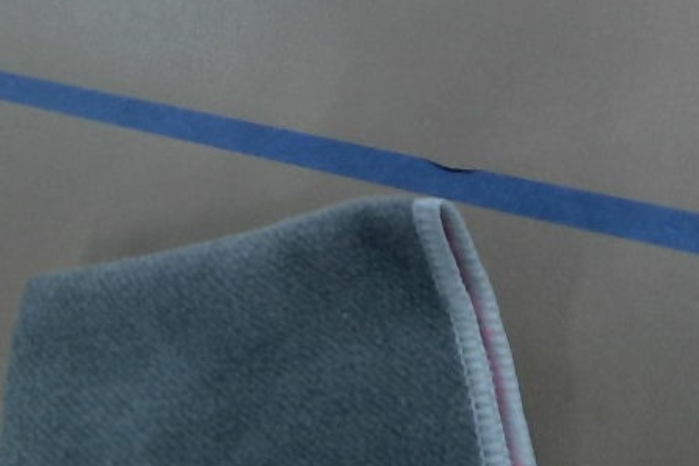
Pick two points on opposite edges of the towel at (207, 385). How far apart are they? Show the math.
Real size ≈ 13.3 cm
Endpoints: (5, 385), (517, 385)
Size in pixels = 517 − 5 = 512 px
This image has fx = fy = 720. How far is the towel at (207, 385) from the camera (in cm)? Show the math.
Depth = focal length × real size ÷ size in pixels = 720 × 13.3 ÷ 512 = 18.7 cm
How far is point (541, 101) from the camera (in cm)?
19.9
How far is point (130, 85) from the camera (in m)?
0.237
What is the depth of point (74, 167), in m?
0.233
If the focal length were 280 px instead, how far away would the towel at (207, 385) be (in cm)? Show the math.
Depth = focal length × real size ÷ size in pixels = 280 × 13.3 ÷ 512 = 7.3 cm
